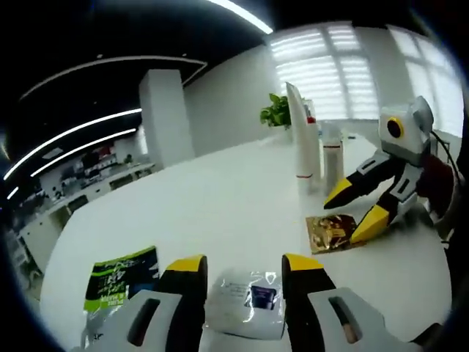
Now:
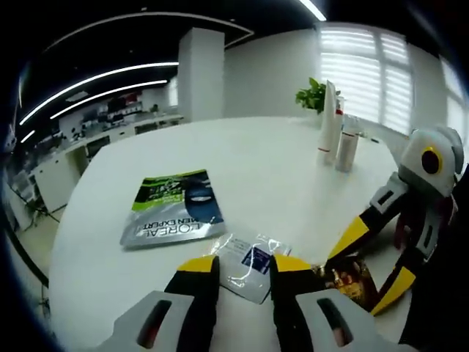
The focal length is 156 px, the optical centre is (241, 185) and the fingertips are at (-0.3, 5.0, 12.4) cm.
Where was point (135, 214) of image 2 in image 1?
[89, 315]
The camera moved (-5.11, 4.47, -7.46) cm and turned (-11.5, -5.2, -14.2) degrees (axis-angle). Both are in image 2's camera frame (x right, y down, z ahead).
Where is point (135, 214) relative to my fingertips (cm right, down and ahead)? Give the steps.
In image 1: (89, 315)
Lens distortion: too large to triangulate
Depth by eye ≈ 16.1 cm
Right of the camera ≈ -13.3 cm
Down from the camera ≈ 3.6 cm
From the fingertips = (right, down, depth) - fingertips = (-13.3, 3.6, 16.1) - (-0.3, 5.0, 12.4) = (-13.0, -1.4, 3.7) cm
Would closing now pinch that exact spot? no
